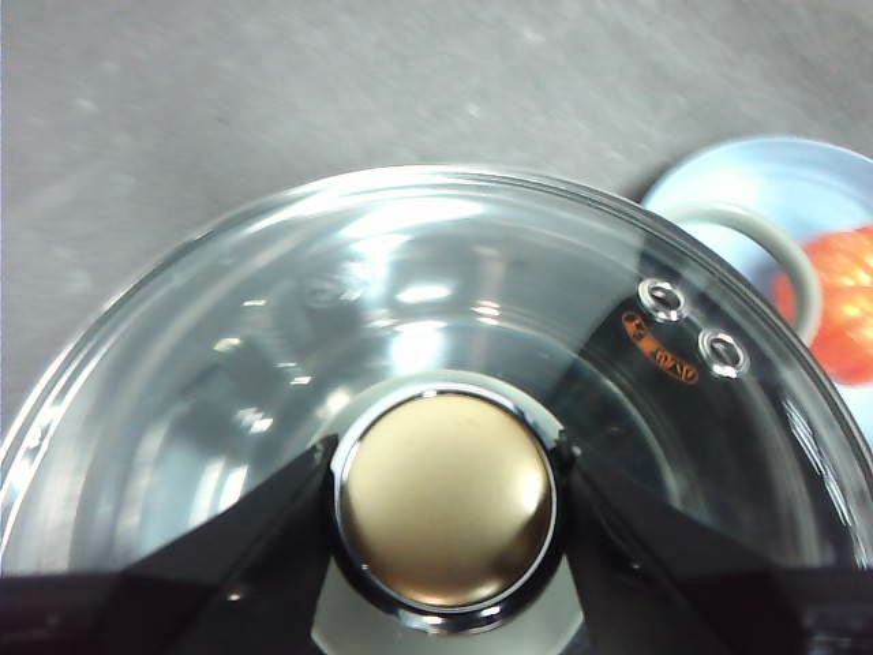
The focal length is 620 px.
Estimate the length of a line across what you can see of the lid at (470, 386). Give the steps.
Real span ≈ 22.7 cm
Opposite edges: (40, 386), (830, 386)
Apparent span = 830 - 40 = 790 px
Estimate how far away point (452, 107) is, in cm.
40.1
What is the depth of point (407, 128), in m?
0.394
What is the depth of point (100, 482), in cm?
18.3
